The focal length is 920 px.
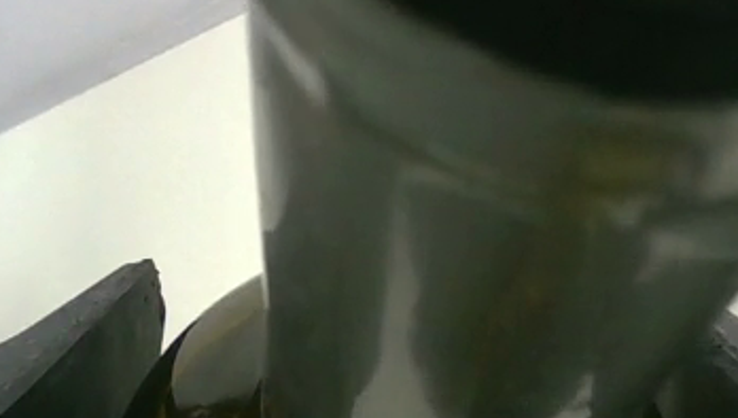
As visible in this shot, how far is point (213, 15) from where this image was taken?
566 millimetres

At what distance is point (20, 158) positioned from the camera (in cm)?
60.5

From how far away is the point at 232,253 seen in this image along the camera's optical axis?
1.497 ft

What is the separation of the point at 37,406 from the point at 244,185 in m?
0.383

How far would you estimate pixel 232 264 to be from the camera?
0.453 m

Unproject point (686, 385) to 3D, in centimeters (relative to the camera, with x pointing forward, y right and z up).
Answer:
(11.3, 3.9, -2.2)

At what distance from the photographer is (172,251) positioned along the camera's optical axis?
480 mm

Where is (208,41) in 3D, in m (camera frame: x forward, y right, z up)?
(0.556, -0.096, 0.102)

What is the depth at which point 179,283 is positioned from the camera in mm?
466

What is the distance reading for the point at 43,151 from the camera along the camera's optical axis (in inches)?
23.32

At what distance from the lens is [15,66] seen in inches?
23.77

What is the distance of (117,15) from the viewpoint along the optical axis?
0.572m

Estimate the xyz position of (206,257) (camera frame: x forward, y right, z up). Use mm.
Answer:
(465, -81, -24)
